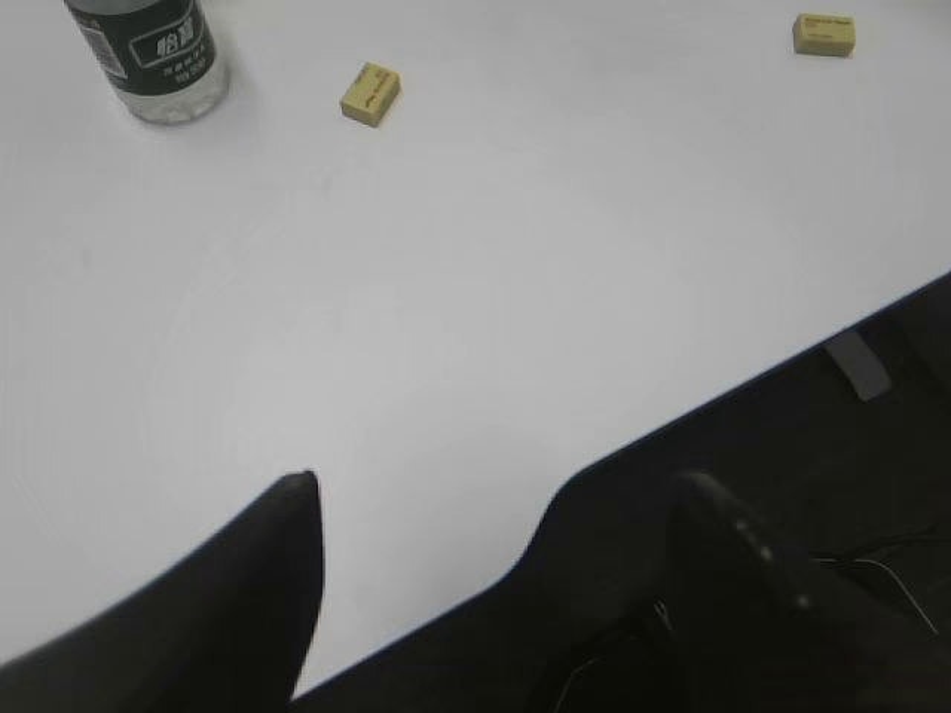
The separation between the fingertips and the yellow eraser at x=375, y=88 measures 34 centimetres.
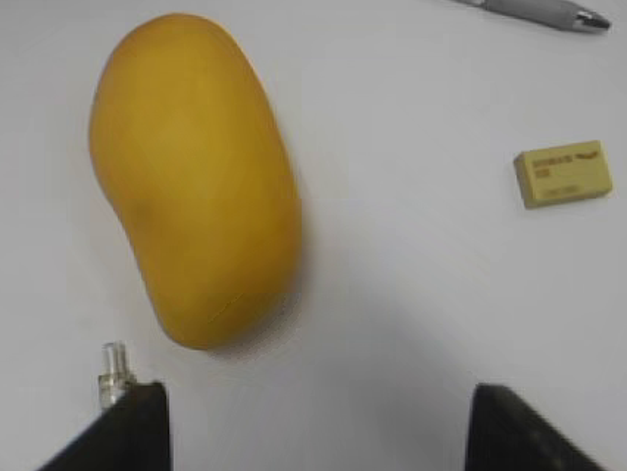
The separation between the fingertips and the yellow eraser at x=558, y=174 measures 20 centimetres.
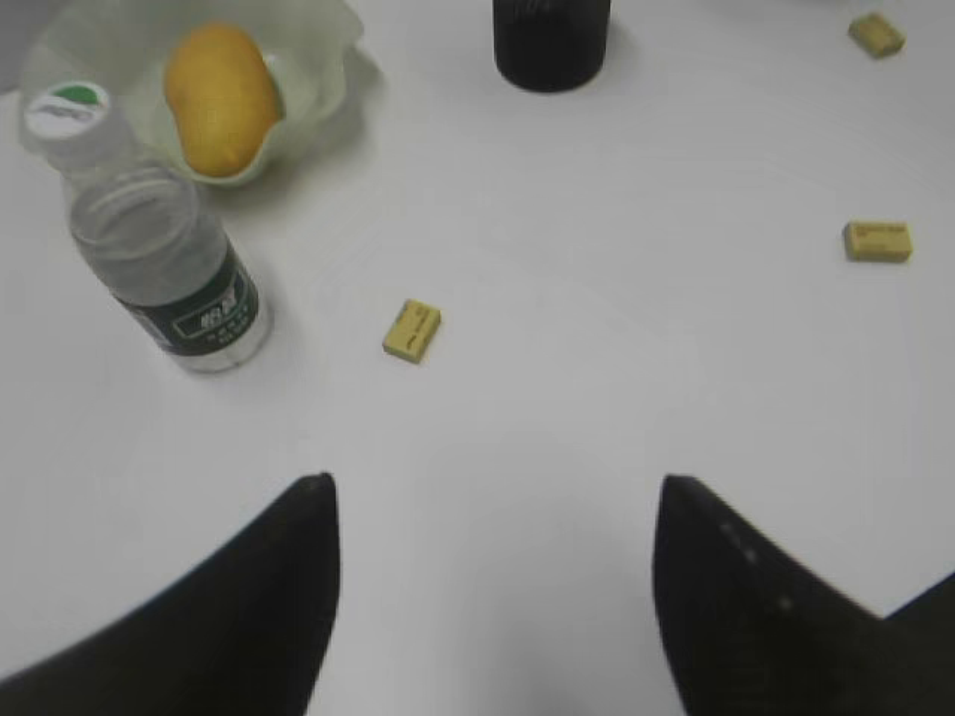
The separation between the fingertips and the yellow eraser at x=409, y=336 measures 28 centimetres.
